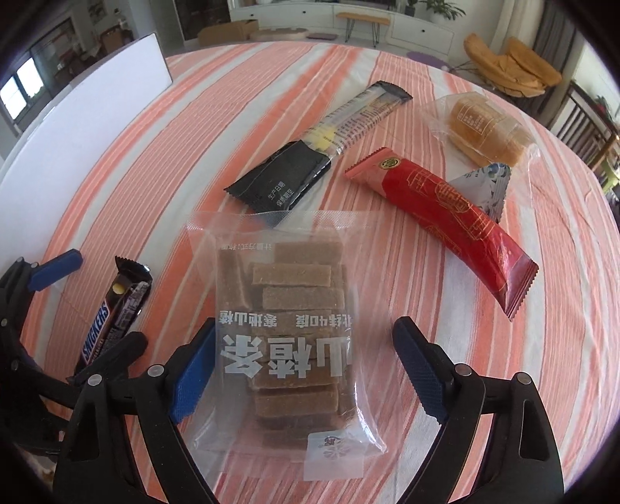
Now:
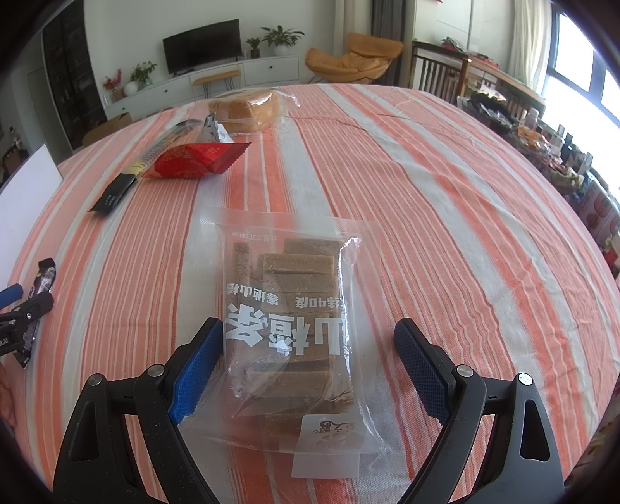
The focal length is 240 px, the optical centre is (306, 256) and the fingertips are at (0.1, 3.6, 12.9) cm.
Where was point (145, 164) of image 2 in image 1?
[342, 139]
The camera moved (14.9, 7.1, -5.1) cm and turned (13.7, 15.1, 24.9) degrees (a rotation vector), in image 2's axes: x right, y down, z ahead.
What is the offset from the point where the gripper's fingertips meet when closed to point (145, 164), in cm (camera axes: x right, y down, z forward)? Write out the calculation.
Same point in image 1: (342, 139)
Lens distortion: too large to triangulate
Depth: about 22.0 cm
Right of the camera: about -19.1 cm
Down from the camera: about -10.8 cm
From the fingertips = (right, down, depth) - fingertips = (-19.1, -10.8, 22.0) - (0.1, 3.6, 12.9) = (-19.2, -14.4, 9.1) cm
Between the fingers? no
